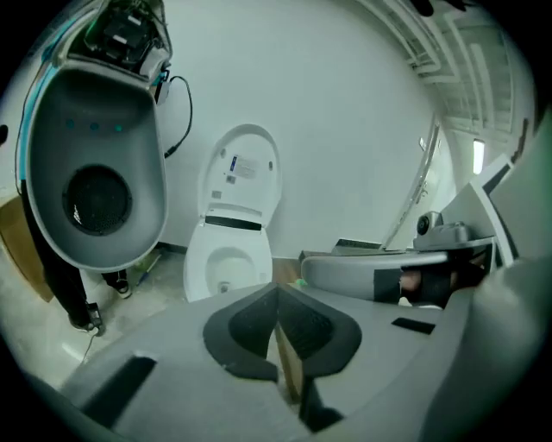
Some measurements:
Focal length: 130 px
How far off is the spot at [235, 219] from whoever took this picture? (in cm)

66.4

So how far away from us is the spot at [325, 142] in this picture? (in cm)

73.5

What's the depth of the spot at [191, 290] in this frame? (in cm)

36.0

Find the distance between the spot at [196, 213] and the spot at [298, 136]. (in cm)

80.2

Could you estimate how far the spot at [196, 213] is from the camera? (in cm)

78.1

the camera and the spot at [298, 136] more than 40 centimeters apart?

yes

